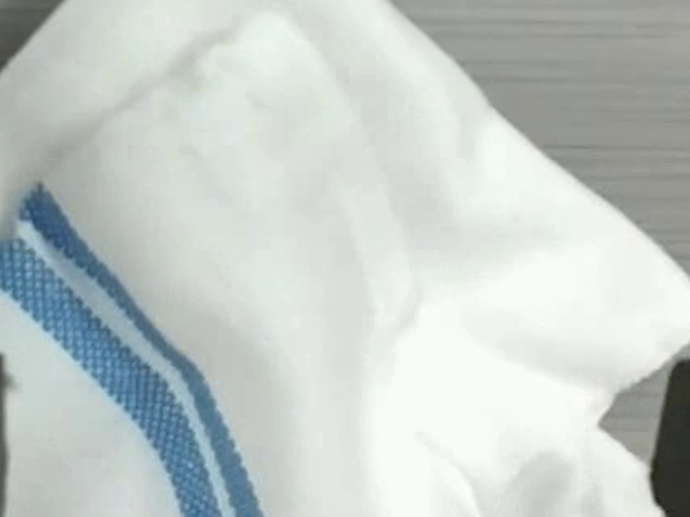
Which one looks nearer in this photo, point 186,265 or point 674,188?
point 186,265

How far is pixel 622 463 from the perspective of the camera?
27.8cm

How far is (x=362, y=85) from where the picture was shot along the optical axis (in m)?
0.236

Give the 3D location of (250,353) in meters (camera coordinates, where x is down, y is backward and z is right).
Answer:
(0.019, -0.235, -0.019)

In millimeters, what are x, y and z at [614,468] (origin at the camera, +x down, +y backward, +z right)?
(46, -277, 57)

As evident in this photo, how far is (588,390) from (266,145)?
91 mm

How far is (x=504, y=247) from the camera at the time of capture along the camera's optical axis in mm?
255

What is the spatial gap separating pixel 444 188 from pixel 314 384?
0.153 feet

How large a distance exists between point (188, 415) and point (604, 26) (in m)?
0.123

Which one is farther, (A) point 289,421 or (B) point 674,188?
(B) point 674,188

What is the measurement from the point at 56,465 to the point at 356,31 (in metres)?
0.105

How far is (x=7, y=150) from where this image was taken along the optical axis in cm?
22.9

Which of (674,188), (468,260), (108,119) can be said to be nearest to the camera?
(108,119)

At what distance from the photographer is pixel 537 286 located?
258 mm

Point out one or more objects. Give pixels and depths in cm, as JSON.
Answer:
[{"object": "towel", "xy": [296, 165], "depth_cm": 23.3}]

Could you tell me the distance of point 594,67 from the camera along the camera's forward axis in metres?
0.275

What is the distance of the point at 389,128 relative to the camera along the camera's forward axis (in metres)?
0.240

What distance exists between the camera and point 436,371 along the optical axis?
257mm
